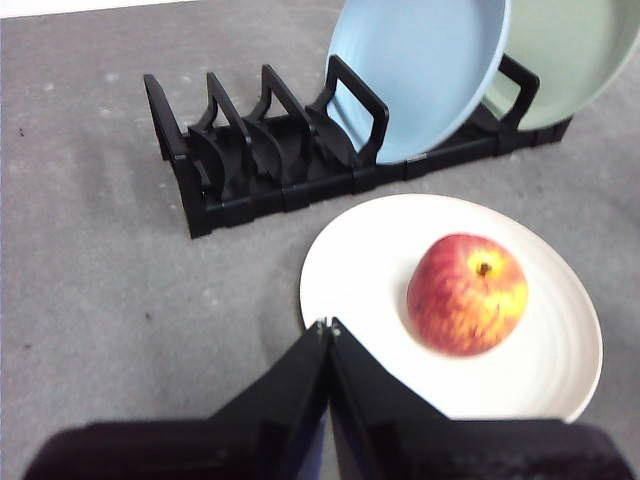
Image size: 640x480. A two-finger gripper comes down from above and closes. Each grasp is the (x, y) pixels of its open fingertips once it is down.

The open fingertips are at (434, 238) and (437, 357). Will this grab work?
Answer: Yes

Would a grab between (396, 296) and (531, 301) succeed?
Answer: Yes

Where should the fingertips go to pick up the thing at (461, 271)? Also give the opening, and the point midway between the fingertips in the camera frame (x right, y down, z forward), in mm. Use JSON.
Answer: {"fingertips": [[401, 265], [530, 332]], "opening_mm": 90, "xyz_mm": [89, 37, 299]}

